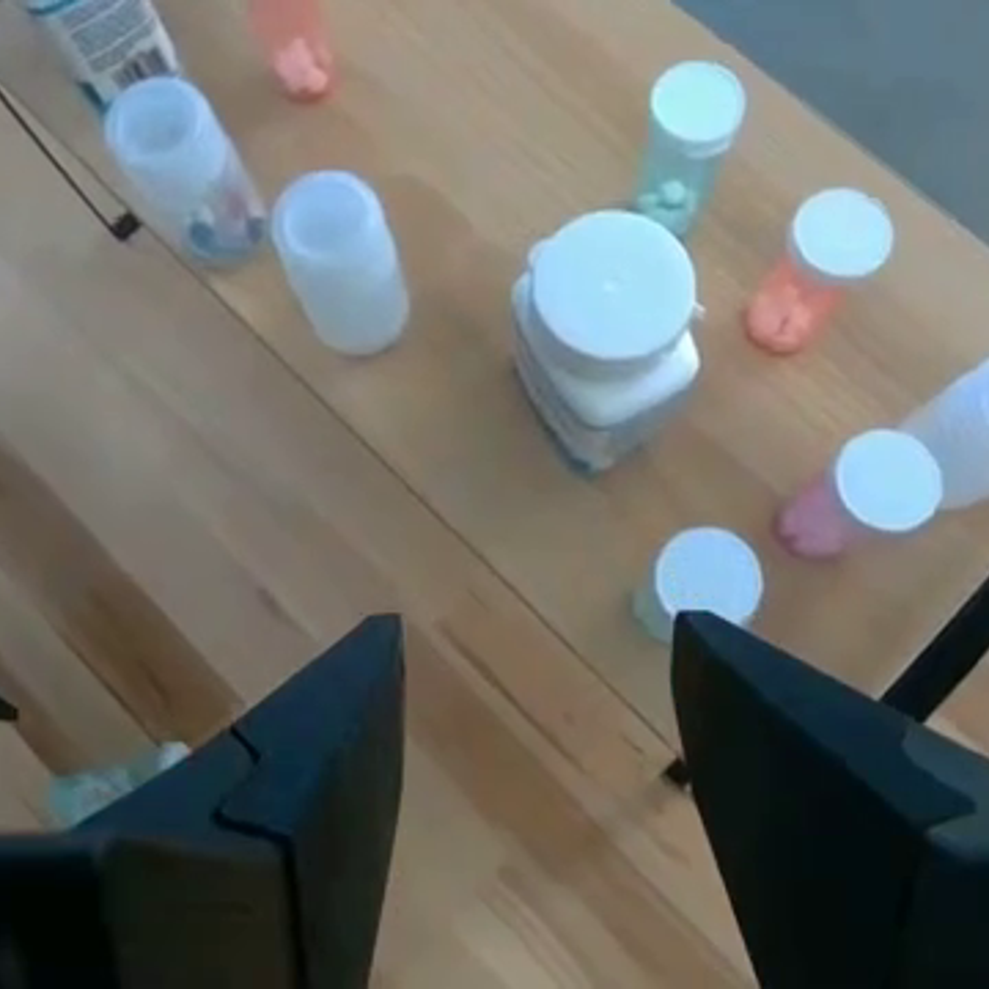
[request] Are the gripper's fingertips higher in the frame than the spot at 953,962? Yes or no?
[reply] yes
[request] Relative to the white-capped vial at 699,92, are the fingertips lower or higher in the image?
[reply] lower
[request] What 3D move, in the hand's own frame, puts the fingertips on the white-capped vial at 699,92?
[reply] right: 5.3 cm, up: 7.5 cm, forward: 17.4 cm
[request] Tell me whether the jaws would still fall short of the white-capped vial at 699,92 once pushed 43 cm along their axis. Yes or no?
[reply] no
